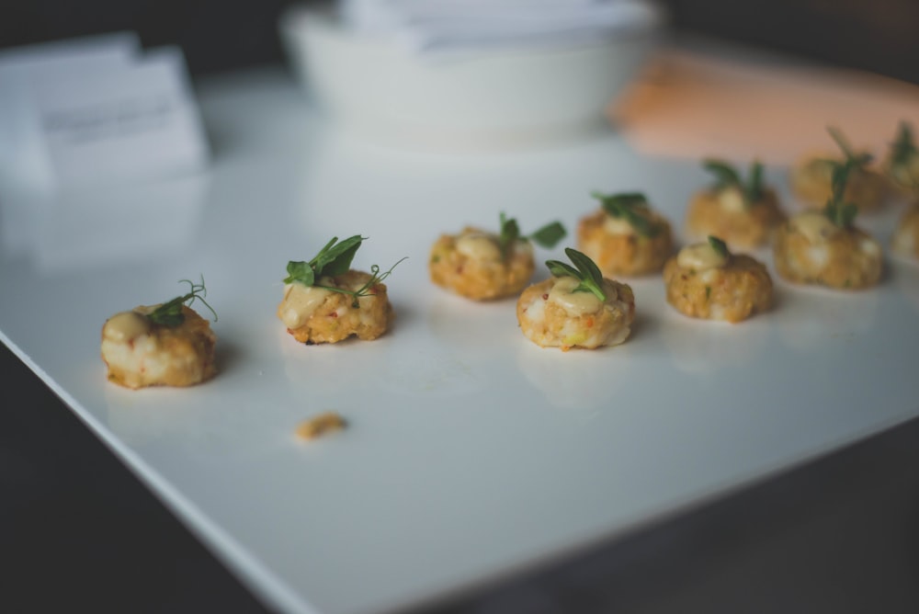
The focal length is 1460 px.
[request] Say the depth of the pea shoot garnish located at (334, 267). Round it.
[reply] 51 cm
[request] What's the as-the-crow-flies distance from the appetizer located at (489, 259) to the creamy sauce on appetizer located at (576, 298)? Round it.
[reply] 5 cm
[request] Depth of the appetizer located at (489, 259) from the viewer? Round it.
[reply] 54 cm
